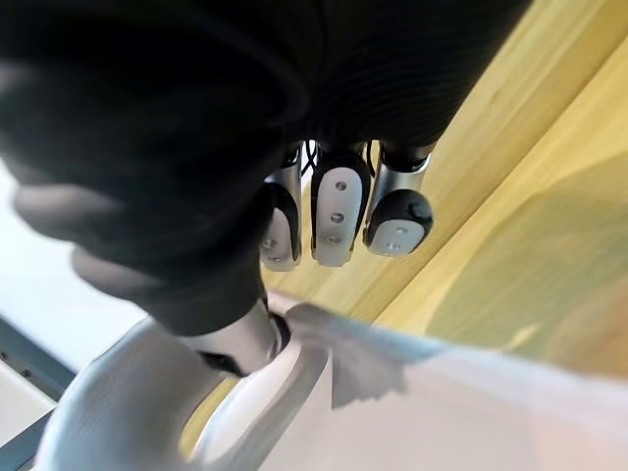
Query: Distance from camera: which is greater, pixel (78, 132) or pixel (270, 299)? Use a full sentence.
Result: In terms of distance to the camera, between pixel (78, 132) and pixel (270, 299) the larger belongs to pixel (270, 299).
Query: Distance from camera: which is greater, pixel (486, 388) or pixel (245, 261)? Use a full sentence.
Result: In terms of distance to the camera, between pixel (486, 388) and pixel (245, 261) the larger belongs to pixel (486, 388).
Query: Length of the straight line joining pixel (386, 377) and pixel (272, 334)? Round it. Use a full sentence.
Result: Pixel (386, 377) and pixel (272, 334) are 4 cm apart.
